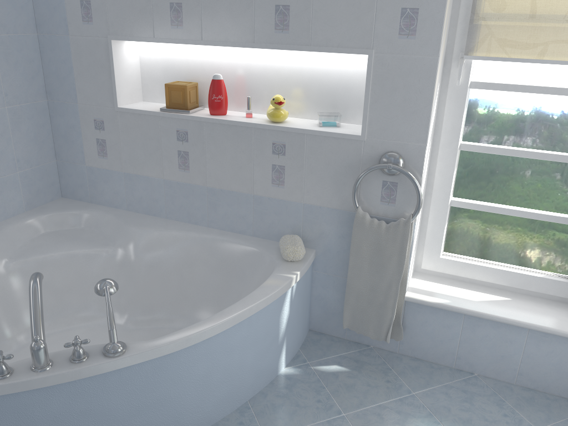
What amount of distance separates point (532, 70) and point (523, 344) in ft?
3.65

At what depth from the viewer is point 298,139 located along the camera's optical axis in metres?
2.14

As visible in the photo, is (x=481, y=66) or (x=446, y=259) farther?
(x=446, y=259)

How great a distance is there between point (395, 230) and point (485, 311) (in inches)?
20.1

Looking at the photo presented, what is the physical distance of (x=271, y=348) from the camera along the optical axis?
204 centimetres

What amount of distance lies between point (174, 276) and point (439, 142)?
1393mm

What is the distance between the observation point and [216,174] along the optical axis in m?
2.37

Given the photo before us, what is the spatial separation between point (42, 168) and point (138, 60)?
2.61ft

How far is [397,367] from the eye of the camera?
2218mm

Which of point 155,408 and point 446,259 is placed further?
point 446,259

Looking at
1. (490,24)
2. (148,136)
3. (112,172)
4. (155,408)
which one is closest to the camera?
(155,408)

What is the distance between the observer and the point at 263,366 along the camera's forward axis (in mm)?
2028

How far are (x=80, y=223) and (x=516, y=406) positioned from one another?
2267mm

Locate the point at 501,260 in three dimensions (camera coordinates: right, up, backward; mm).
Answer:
(963, -213, -2182)

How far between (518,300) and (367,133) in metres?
0.99

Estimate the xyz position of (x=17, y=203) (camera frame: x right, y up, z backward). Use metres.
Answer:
(-1.39, 0.05, -2.56)

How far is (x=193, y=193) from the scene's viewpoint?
2459mm

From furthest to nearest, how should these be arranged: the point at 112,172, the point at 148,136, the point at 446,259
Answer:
the point at 112,172 → the point at 148,136 → the point at 446,259

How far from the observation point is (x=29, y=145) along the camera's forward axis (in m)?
2.57

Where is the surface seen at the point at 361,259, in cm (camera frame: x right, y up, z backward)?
(34, -20, -214)

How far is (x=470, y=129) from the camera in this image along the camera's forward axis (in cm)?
205

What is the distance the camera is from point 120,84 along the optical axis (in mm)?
2440
